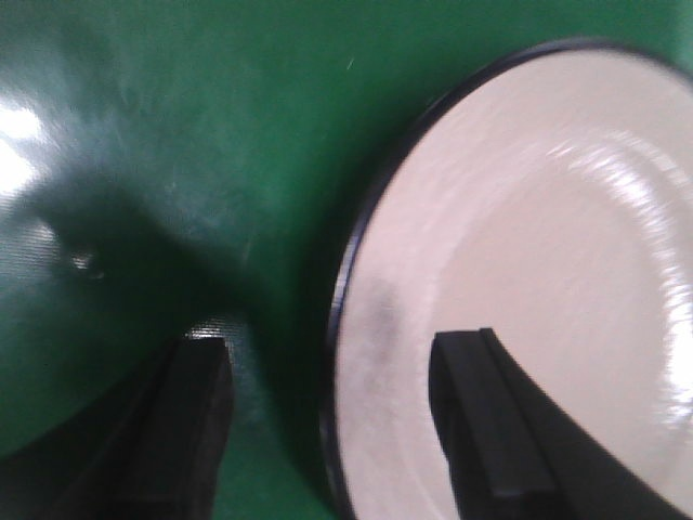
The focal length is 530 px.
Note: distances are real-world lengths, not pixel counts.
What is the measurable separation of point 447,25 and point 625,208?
106 mm

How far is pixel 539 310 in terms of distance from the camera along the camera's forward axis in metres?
0.214

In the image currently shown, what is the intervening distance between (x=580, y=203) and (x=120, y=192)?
0.567ft

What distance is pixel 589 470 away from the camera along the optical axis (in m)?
0.069

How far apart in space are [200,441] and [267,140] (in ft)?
0.393

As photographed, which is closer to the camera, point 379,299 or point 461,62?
point 379,299

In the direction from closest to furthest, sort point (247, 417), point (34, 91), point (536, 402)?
point (536, 402) < point (34, 91) < point (247, 417)

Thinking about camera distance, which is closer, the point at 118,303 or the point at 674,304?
the point at 118,303

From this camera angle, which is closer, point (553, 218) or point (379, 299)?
point (379, 299)

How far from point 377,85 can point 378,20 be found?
0.078ft

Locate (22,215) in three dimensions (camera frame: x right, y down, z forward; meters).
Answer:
(-0.087, -0.006, 0.149)

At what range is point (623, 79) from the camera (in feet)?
0.656

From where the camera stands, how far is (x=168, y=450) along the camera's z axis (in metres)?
0.074

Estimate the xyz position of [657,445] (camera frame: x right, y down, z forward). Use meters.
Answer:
(0.146, 0.095, 0.243)

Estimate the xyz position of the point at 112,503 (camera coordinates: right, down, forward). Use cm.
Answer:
(-2.7, 3.2, 6.5)

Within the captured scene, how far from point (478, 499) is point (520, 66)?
0.482 ft

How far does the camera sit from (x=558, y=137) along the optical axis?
201 millimetres

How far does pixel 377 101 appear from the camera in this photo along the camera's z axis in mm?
197

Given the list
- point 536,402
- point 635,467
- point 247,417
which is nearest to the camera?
point 536,402

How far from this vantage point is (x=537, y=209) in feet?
0.685

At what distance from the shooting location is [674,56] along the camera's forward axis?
0.859 feet

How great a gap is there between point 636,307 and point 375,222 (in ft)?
0.472

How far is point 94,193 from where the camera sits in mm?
154
